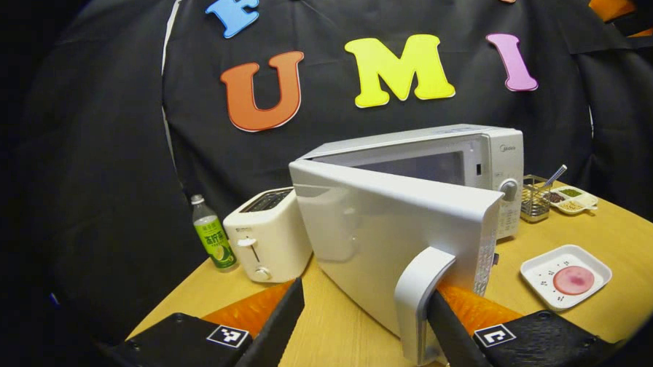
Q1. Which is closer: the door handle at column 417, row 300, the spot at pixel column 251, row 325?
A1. the spot at pixel column 251, row 325

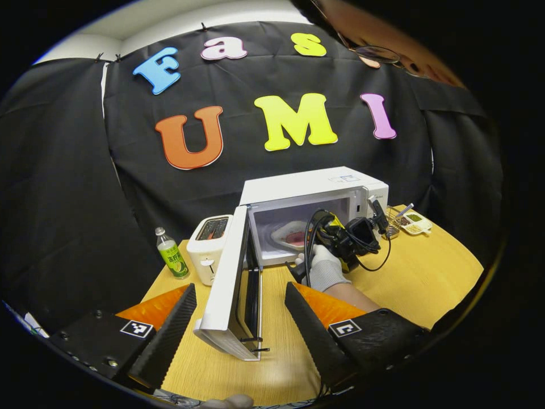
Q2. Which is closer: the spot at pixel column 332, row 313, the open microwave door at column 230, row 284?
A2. the spot at pixel column 332, row 313

